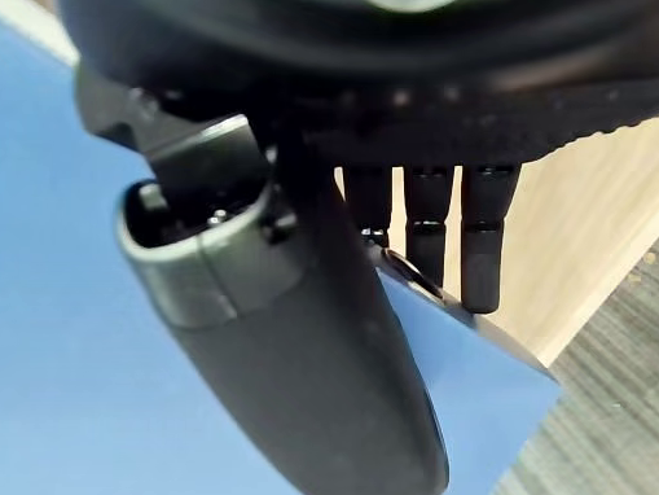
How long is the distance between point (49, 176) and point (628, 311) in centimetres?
67.2

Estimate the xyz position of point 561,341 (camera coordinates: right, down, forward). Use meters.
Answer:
(0.368, 0.150, 0.586)

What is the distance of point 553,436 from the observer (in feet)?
1.98

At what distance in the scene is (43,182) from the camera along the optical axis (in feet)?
0.24

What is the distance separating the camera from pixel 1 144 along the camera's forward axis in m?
0.07

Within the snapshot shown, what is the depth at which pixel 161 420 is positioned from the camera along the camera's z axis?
0.307ft

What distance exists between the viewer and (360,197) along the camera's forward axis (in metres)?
0.13

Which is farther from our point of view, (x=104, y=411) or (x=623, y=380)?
(x=623, y=380)

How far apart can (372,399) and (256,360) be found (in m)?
0.02

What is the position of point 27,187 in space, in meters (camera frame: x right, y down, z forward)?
(-0.051, -0.010, 0.073)

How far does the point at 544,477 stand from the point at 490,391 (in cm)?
67.5

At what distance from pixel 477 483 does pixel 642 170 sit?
55.7 cm

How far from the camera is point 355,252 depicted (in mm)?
61

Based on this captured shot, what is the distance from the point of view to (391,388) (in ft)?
0.22

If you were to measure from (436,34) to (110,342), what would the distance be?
3.26 inches

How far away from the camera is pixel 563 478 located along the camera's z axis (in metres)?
0.58

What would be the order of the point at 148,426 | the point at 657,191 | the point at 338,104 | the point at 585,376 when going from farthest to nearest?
1. the point at 585,376
2. the point at 657,191
3. the point at 148,426
4. the point at 338,104

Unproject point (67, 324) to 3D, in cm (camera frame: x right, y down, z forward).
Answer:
(-5.2, 1.5, 8.5)

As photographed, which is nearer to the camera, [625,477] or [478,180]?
[478,180]

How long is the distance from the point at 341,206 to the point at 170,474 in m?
0.09

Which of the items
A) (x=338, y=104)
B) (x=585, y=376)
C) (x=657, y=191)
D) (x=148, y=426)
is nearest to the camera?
(x=338, y=104)

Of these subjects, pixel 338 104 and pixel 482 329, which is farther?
pixel 482 329

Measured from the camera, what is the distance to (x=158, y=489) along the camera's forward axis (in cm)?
10.8
